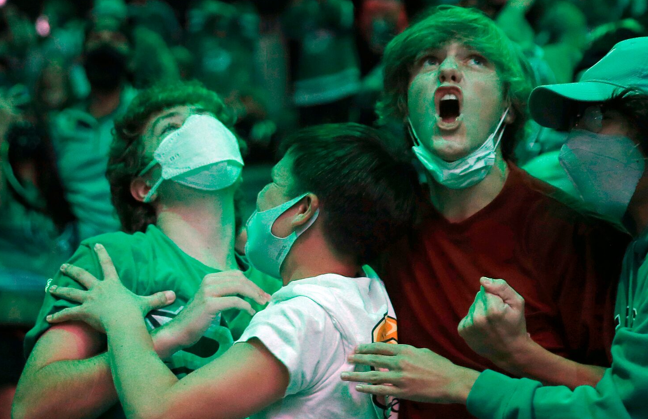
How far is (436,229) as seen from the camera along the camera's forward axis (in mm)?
2113

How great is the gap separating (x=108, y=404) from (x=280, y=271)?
37 centimetres

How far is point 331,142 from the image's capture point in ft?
6.54

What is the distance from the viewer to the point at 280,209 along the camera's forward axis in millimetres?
1946

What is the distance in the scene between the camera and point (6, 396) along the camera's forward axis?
4.58 metres

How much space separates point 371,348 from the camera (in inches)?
68.4

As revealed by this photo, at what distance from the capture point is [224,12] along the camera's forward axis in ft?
37.5

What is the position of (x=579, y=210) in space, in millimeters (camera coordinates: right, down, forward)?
(477, 2, 2091)

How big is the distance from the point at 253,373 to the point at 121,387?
21cm

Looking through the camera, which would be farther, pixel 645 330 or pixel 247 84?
pixel 247 84

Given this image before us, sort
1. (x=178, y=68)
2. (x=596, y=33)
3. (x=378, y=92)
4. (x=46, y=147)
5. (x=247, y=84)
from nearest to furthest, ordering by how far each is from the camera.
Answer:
(x=596, y=33) < (x=46, y=147) < (x=378, y=92) < (x=178, y=68) < (x=247, y=84)

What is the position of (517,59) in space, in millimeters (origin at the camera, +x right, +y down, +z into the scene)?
(405, -315, 2360)

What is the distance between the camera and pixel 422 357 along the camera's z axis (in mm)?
1727

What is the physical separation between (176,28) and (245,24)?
0.85 m

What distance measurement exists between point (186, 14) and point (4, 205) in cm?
1216

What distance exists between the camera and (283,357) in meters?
1.72

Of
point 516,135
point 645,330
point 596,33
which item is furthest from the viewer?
point 596,33

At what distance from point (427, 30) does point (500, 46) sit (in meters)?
0.15

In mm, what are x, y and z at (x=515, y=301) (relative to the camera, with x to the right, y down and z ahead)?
(286, 138, 1680)

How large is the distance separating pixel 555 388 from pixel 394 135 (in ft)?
2.66

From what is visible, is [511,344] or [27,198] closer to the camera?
[511,344]

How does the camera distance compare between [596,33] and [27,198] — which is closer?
[596,33]

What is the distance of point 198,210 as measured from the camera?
221 centimetres
